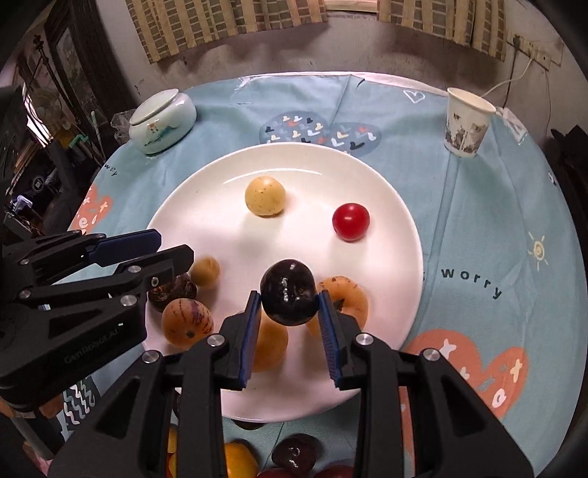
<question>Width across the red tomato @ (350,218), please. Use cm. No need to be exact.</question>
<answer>3 centimeters</answer>
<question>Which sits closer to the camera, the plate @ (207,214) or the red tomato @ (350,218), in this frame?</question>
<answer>The red tomato</answer>
